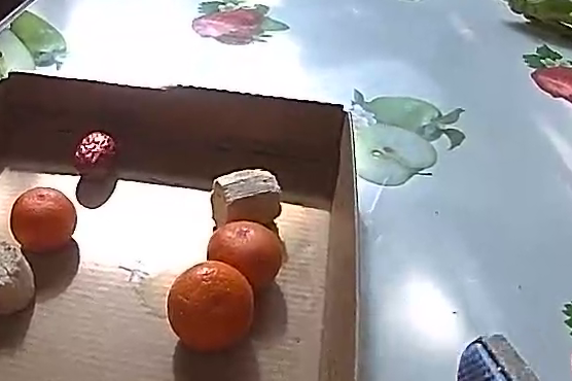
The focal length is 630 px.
Operator: Determine the physical width of the orange at pixel column 212, row 298.
[A] 5.2 centimetres
[B] 3.4 centimetres
Robot: [B] 3.4 centimetres
Operator: Checking: how far is the orange at pixel column 212, row 298 from the round crumbly chunk at pixel column 0, row 275?
[A] 15.1 centimetres
[B] 24.2 centimetres
[C] 9.4 centimetres
Robot: [C] 9.4 centimetres
